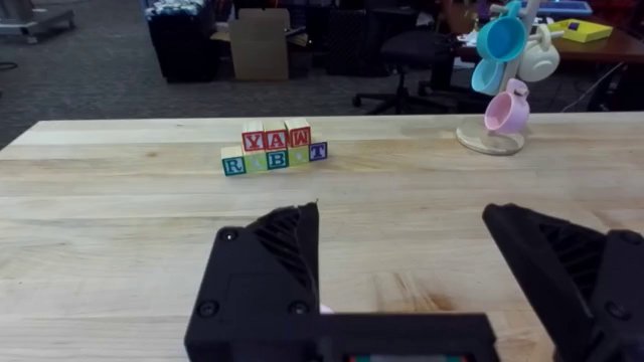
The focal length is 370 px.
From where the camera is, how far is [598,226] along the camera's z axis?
1.392 feet

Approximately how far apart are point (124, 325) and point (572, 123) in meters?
0.726

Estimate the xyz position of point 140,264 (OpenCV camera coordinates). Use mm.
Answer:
(-188, 84, 385)

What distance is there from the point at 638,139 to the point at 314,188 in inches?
21.06

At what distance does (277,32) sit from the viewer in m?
2.982

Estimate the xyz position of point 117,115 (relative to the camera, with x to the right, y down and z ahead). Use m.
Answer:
(-1.533, -0.529, 2.781)

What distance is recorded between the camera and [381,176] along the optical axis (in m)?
0.512

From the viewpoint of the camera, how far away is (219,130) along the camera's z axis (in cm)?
62.8

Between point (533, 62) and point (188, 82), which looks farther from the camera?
point (188, 82)

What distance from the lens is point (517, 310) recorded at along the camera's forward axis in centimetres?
33.7

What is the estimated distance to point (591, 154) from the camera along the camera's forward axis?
0.554 meters

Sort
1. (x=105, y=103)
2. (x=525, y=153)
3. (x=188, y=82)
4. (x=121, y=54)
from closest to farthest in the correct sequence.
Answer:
1. (x=525, y=153)
2. (x=105, y=103)
3. (x=188, y=82)
4. (x=121, y=54)

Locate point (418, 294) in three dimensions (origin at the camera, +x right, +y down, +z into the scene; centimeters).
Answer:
(9.5, 10.5, 35.2)

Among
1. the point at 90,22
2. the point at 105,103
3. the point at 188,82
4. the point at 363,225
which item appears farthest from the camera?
the point at 90,22

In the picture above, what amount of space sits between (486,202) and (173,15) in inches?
124.12

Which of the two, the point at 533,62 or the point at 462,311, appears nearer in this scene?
the point at 462,311

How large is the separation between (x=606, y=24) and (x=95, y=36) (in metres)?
5.080

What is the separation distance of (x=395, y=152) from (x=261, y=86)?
2.769 meters

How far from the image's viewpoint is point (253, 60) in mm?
3136

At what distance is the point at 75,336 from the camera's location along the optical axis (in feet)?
1.049

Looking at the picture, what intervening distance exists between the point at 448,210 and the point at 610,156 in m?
0.303

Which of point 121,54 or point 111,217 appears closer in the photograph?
point 111,217

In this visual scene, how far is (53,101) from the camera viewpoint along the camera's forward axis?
297.9cm
